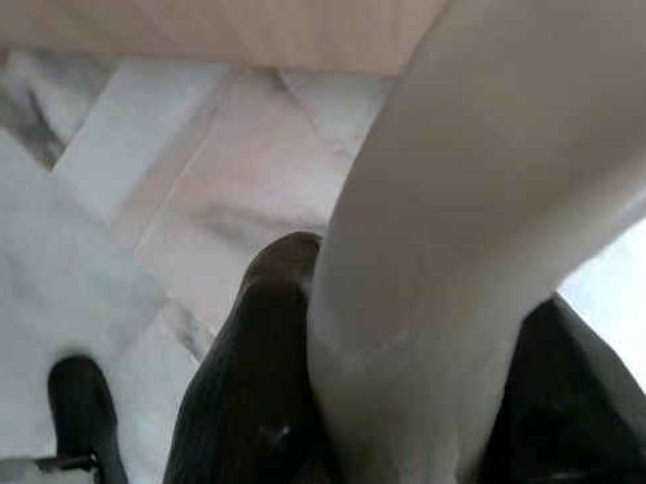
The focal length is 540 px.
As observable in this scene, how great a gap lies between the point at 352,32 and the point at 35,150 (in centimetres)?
47.5

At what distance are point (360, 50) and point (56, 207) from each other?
1.466 feet

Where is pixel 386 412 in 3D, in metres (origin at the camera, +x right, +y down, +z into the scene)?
(0.007, 0.019, 0.060)

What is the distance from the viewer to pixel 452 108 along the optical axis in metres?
0.063

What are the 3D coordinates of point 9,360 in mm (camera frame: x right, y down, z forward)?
(-397, 150, 678)

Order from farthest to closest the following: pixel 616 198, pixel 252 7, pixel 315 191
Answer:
1. pixel 315 191
2. pixel 252 7
3. pixel 616 198

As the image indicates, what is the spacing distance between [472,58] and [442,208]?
18 millimetres

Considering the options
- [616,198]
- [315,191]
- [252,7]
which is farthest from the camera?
[315,191]

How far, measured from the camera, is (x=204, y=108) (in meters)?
0.657

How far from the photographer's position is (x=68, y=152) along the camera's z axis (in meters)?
0.676

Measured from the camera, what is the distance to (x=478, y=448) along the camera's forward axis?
65 mm

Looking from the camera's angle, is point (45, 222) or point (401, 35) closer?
point (401, 35)

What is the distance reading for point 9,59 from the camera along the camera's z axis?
69.0 cm

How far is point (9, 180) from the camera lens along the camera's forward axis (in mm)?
687

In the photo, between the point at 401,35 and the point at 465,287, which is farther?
the point at 401,35

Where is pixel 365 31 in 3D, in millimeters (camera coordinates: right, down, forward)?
(34, -169, 422)

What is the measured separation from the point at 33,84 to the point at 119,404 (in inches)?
16.74

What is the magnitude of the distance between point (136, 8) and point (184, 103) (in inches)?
8.96

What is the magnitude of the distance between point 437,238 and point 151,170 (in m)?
0.647

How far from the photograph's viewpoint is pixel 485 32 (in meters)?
0.062

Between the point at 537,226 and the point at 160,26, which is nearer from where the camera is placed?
the point at 537,226

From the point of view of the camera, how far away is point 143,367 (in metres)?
0.651

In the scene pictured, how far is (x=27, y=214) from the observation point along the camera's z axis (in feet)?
2.236
